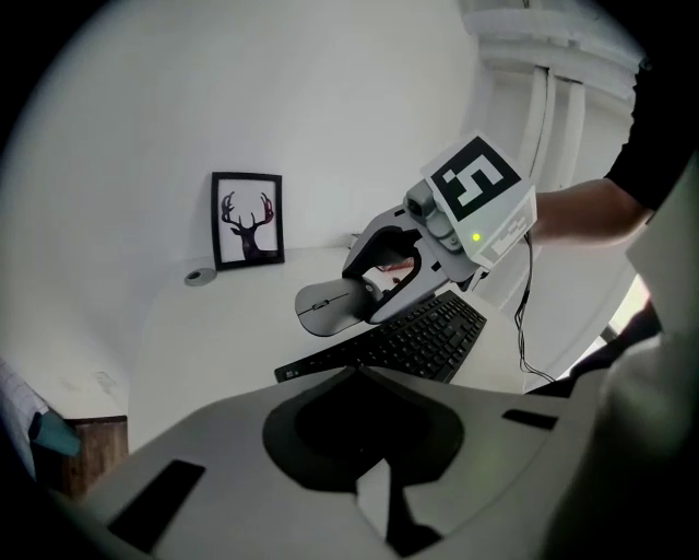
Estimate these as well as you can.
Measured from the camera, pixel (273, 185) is 12.5 in away.
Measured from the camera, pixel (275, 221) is 13.5 in away.
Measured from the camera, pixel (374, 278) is 15.9 in away.
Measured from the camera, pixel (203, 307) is 8.1 in away.
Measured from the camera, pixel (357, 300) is 6.9 in away.
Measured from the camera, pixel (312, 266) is 15.4 in away.
